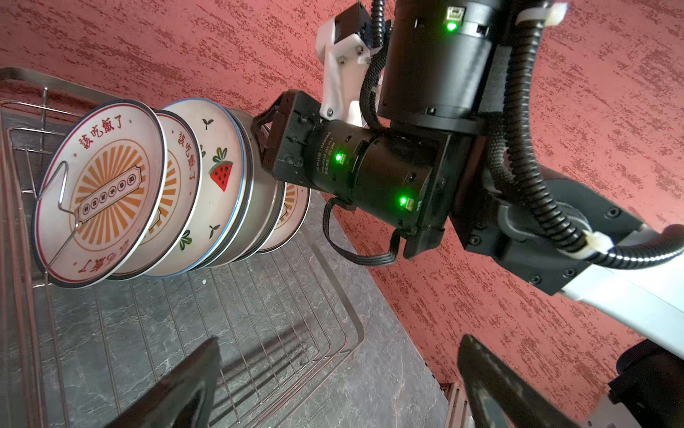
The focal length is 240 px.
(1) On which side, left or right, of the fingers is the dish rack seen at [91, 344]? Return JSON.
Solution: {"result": "left"}
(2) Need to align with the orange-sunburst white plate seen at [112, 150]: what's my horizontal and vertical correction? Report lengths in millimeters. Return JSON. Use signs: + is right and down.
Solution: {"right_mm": -245, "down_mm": -27}
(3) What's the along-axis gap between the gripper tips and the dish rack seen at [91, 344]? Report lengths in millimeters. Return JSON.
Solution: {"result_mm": 96}
